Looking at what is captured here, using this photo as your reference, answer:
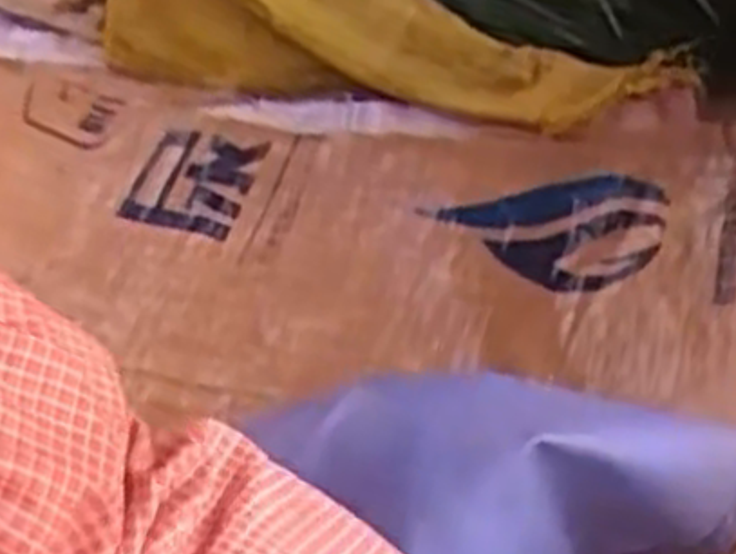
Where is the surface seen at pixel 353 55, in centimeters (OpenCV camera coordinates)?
(-1.3, -19.9, 117.6)

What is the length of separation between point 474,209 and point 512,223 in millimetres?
34

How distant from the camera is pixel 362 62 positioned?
1.184 meters

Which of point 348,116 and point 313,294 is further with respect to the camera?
point 348,116

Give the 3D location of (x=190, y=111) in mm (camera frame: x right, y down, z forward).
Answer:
(-163, -152, 1205)

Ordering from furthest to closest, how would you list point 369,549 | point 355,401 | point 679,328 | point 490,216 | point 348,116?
1. point 348,116
2. point 490,216
3. point 679,328
4. point 355,401
5. point 369,549

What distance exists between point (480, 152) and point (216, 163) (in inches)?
9.09

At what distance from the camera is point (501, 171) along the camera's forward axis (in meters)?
1.100

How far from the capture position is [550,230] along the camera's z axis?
104.7 centimetres

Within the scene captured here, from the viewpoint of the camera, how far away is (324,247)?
3.515ft

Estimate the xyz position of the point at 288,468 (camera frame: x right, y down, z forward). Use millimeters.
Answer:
(-25, 60, 411)

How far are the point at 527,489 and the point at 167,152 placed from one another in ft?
2.598

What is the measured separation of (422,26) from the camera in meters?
1.176

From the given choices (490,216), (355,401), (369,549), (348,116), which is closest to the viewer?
(369,549)

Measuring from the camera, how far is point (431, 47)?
3.822 ft

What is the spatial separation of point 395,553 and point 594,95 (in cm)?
81.0

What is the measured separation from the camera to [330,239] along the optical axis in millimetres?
1078

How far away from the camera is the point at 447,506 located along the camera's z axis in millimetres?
409

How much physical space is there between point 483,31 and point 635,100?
0.156 metres

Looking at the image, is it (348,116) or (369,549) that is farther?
(348,116)

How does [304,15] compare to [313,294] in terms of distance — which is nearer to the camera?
[313,294]

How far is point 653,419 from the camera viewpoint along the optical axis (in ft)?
1.469

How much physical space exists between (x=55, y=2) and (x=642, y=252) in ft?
2.297
